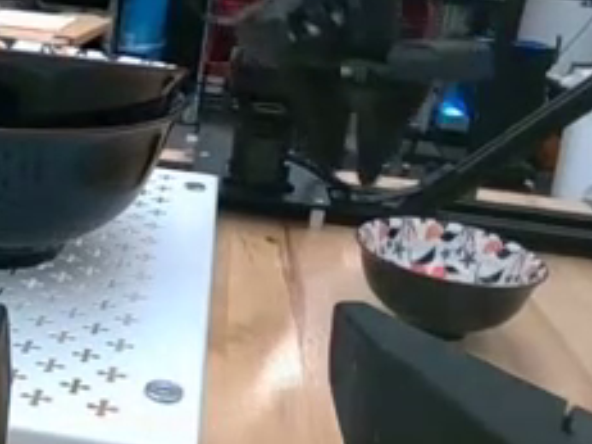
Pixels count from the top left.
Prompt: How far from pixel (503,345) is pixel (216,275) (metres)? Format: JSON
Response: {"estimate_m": 0.200}

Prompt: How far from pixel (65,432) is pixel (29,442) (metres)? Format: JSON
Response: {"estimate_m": 0.009}

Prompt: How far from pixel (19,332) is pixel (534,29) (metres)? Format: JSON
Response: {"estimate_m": 4.491}

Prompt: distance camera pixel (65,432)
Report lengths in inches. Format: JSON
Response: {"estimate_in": 7.1}

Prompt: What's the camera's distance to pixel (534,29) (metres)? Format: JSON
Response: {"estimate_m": 4.430}

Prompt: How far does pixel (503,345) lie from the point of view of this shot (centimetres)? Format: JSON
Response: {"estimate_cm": 60.4}

